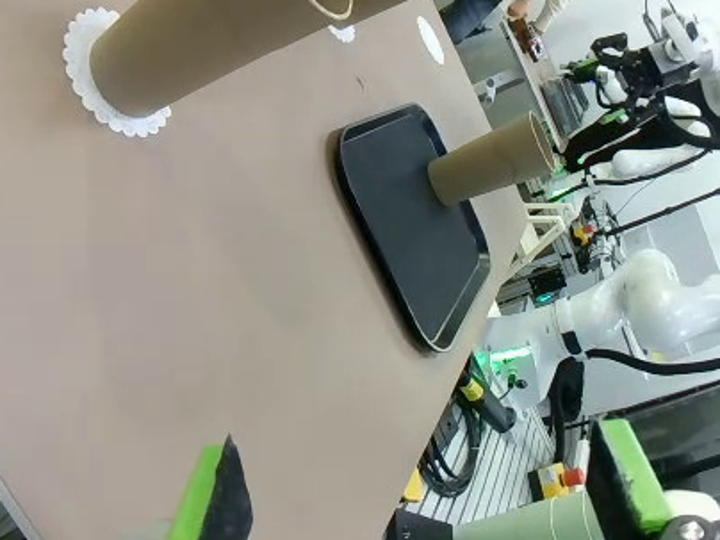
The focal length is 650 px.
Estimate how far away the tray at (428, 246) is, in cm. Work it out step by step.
Physical size: about 26.1 cm
Opposite edges: (371, 120), (463, 321)
Apparent size = sqrt((463 - 371)^2 + (321 - 120)^2) = 221 px
Distance from the camera = focal length * physical size / apparent size = 650 * 26.1 / 221 = 76.8 cm
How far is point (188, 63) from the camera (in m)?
0.351
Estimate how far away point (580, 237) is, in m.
2.716
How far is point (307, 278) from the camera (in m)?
0.522
